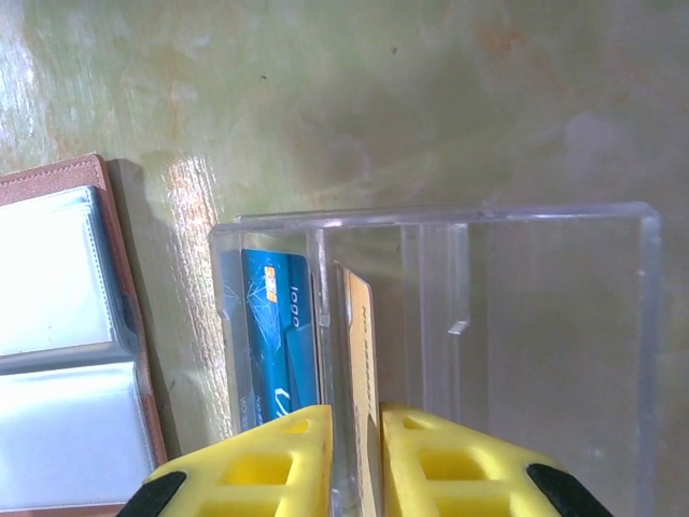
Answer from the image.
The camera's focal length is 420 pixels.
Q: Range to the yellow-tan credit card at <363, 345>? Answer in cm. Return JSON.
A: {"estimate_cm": 9.4}
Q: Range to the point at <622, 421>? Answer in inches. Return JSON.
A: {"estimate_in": 5.4}
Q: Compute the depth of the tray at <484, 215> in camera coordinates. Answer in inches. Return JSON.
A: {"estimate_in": 5.5}
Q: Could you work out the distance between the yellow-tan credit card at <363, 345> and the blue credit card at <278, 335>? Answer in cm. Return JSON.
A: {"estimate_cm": 4.4}
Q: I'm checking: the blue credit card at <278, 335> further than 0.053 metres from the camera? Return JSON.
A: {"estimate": true}
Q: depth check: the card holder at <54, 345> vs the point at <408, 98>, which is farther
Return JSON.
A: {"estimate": "card holder at <54, 345>"}
